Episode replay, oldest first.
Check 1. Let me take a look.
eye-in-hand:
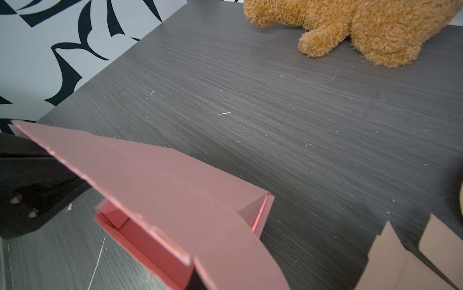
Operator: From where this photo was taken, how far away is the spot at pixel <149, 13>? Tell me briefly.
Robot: It's roughly 563 mm from the lens.
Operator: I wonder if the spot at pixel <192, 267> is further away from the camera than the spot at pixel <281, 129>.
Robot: No
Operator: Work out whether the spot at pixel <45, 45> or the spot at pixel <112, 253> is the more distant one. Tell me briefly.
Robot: The more distant is the spot at pixel <45, 45>.
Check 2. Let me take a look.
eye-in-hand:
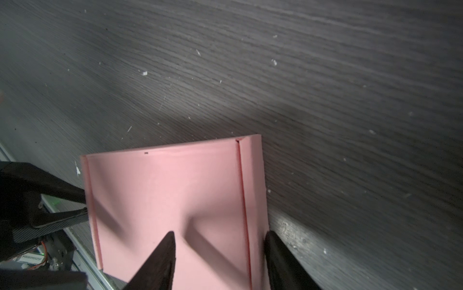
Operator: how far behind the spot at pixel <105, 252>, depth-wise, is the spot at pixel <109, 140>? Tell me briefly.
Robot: The gap is 49 mm.
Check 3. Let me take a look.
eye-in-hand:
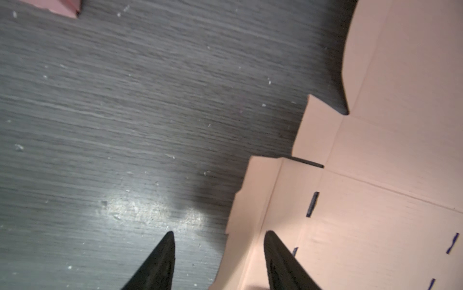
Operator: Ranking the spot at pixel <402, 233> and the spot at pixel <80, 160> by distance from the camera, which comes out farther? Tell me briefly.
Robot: Farther: the spot at pixel <402, 233>
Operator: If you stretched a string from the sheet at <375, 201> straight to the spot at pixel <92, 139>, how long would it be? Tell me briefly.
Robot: About 212 mm, straight-line.
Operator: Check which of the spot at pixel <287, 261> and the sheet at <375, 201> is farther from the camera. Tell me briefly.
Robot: The sheet at <375, 201> is the more distant one.
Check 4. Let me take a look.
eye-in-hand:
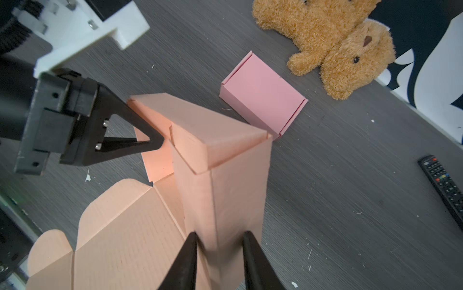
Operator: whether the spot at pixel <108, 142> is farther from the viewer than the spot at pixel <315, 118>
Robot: No
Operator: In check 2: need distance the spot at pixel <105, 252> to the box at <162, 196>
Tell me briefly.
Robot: Around 93 mm, point to point.
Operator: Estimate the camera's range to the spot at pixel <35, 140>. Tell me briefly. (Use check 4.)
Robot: About 104 mm from the camera.
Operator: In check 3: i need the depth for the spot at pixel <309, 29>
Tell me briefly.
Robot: Depth: 105 mm.
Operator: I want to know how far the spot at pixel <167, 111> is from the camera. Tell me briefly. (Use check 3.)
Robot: Estimated at 105 mm.
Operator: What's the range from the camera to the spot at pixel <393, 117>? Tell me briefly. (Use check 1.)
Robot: It's 213 mm away.
